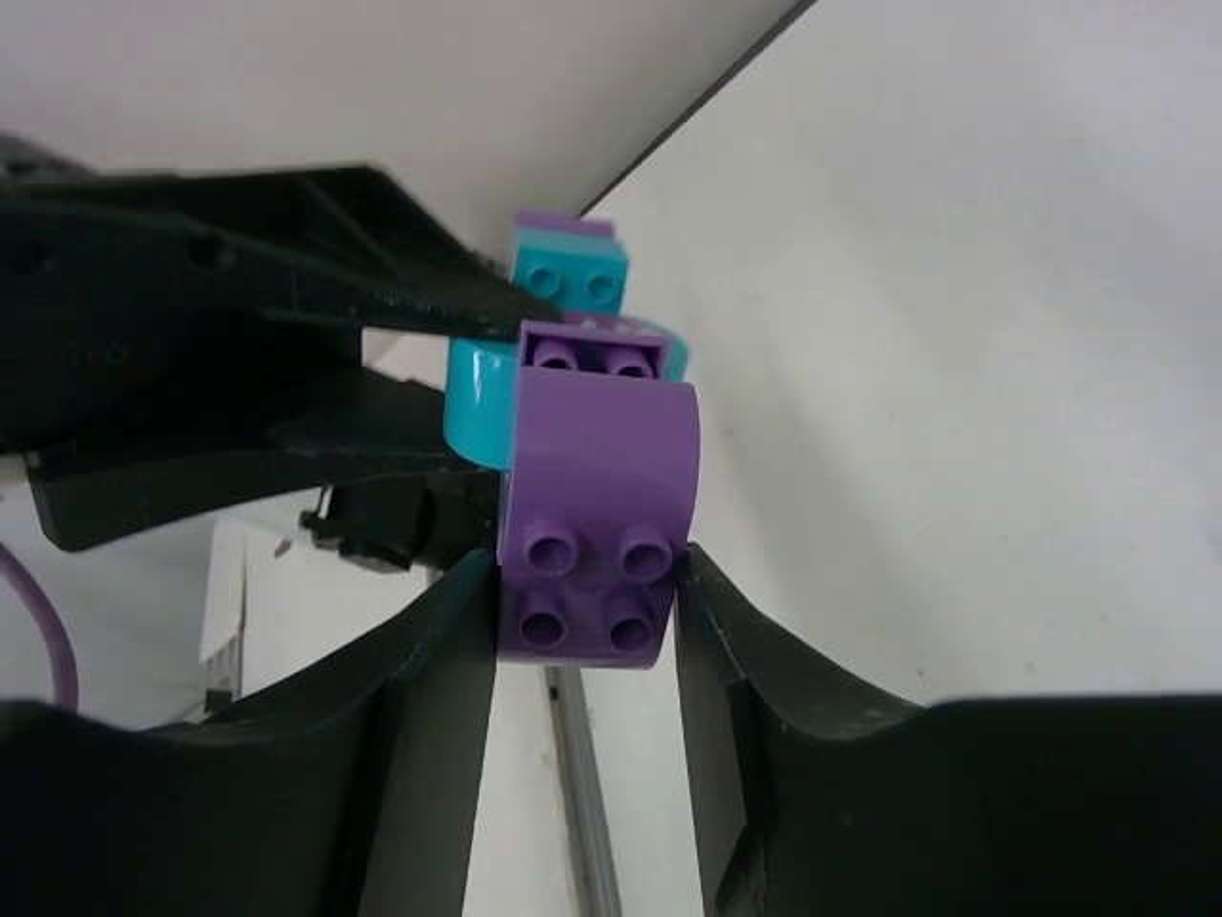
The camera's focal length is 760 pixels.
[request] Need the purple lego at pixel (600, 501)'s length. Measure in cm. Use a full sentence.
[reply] The actual length of the purple lego at pixel (600, 501) is close to 6.7 cm.
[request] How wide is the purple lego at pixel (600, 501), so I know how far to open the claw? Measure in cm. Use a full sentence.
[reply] The estimated width of the purple lego at pixel (600, 501) is 3.1 cm.
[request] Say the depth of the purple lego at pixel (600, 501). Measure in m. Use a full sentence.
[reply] The purple lego at pixel (600, 501) sits 0.129 m from the camera.
